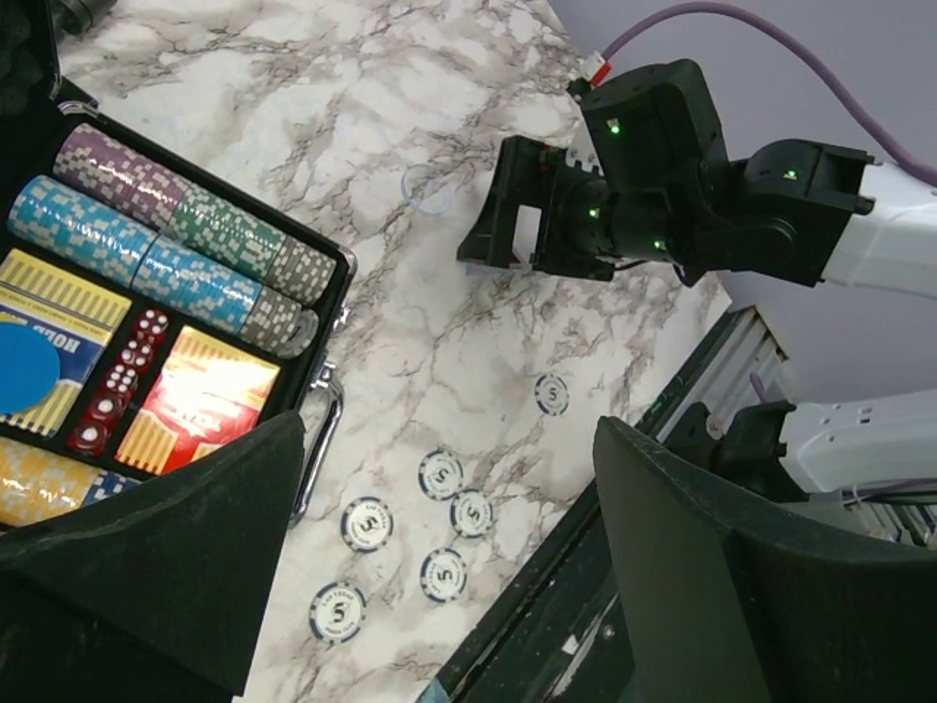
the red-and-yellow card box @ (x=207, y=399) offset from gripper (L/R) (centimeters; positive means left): 16.1
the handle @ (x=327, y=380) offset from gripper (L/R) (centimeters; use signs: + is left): 9.6
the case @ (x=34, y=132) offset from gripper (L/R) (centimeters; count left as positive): 25.0
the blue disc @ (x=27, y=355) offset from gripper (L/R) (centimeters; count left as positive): 23.4
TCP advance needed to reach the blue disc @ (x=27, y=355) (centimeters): 11.7
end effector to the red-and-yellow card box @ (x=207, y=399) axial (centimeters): 13.0
